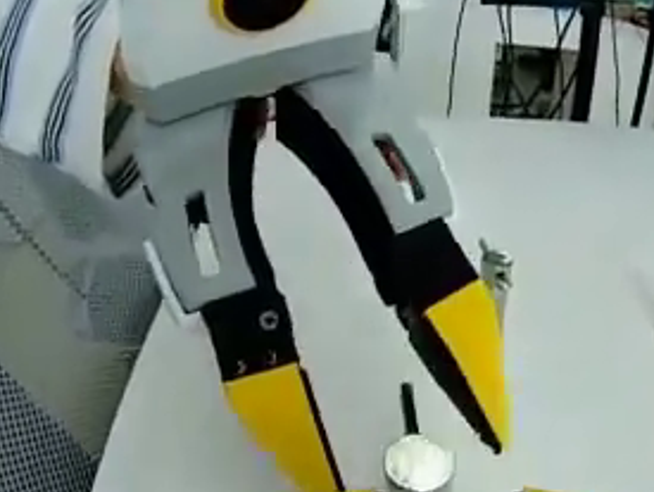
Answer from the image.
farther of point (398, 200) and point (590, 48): point (590, 48)
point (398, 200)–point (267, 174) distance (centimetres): 32.4
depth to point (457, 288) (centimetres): 13.9
